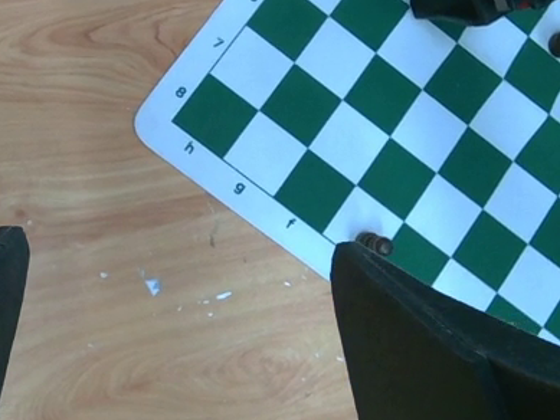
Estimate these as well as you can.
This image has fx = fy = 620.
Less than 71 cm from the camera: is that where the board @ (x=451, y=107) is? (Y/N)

Y

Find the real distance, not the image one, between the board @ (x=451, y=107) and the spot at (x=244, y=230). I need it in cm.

15.2 cm

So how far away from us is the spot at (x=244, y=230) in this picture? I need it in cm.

36.8 cm

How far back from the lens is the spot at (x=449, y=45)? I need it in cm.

40.4 cm

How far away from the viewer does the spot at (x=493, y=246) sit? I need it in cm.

41.1 cm

